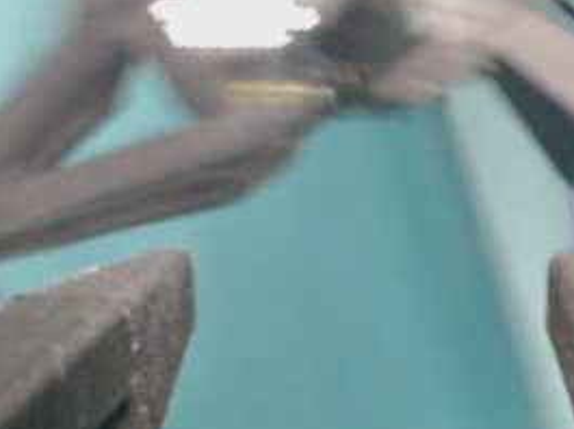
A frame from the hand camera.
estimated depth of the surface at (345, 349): 0.60 metres
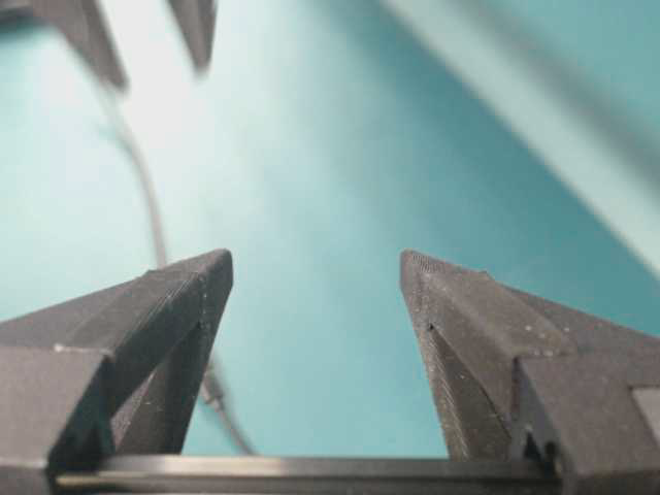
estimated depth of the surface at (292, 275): 0.50 metres
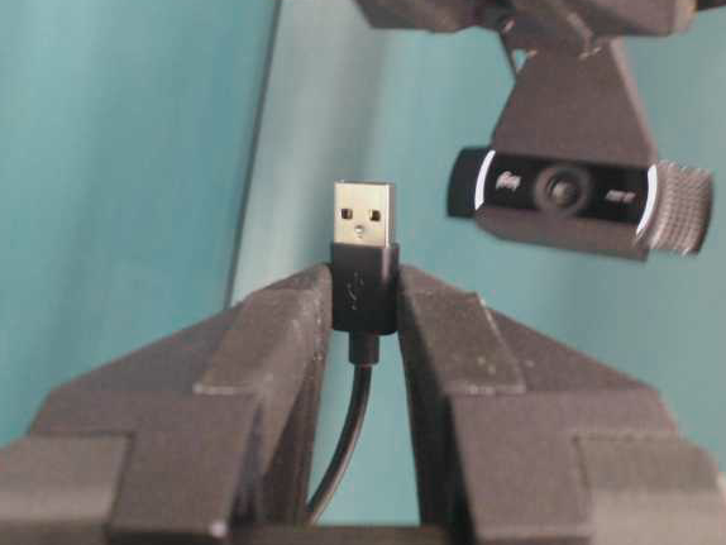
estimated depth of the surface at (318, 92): 0.53 metres
